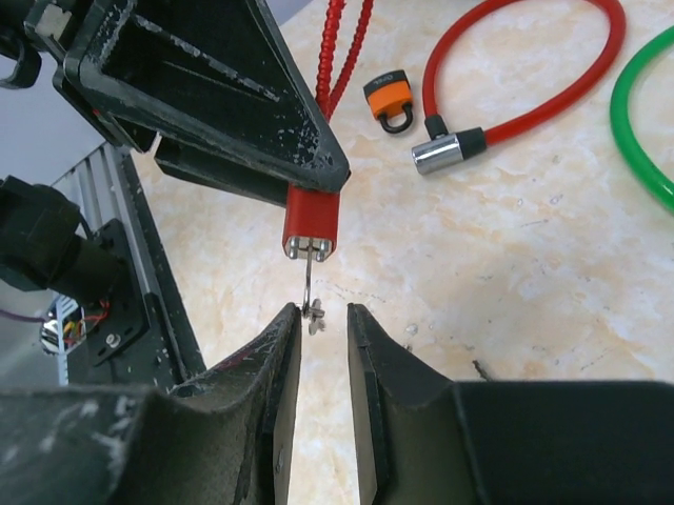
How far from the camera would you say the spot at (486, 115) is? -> 14.7 in
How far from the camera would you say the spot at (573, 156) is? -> 12.5 in
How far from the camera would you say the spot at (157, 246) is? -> 19.2 in
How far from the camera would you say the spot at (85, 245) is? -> 16.8 in
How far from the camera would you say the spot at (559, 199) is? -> 12.1 in
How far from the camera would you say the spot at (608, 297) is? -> 10.3 in
